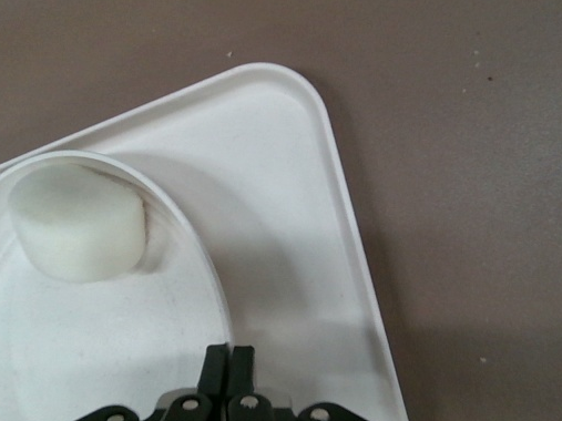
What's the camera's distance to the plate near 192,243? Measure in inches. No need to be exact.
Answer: Approx. 7 inches.
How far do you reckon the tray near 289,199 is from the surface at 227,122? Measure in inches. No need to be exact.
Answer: Approx. 2 inches.
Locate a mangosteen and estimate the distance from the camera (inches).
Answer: Not in frame.
